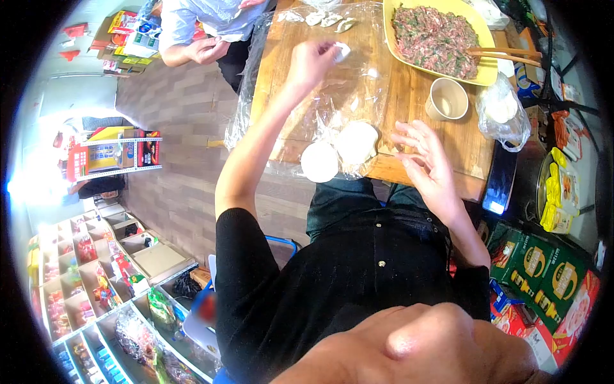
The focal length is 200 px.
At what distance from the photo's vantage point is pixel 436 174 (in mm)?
221

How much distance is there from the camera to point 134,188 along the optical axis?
187.2cm

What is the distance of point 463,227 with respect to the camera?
23.8cm

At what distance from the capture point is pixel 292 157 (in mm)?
435

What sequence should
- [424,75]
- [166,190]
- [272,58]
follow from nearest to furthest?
[424,75]
[272,58]
[166,190]

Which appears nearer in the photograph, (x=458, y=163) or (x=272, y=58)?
(x=458, y=163)

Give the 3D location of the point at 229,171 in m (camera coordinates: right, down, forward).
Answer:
(-0.141, -0.042, 0.313)

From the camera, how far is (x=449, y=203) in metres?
0.224

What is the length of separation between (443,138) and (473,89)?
152 mm

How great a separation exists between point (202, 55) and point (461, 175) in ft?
2.015

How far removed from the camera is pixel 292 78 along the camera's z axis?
280 mm

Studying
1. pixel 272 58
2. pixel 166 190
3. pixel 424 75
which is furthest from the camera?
pixel 166 190

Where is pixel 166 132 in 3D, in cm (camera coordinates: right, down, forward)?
(-148.8, -64.9, 152.8)

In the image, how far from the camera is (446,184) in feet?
0.712

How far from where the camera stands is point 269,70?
16.49 inches

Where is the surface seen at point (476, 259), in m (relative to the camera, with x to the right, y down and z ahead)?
(0.310, 0.120, 0.257)

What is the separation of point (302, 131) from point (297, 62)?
165mm

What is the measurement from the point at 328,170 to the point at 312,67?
20.4 cm

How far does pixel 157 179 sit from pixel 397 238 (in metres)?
2.256

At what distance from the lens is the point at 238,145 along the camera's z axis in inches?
12.50

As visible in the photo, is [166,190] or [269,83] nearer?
[269,83]

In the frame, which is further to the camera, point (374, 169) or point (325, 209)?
point (325, 209)

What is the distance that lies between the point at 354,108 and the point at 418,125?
7.07 inches
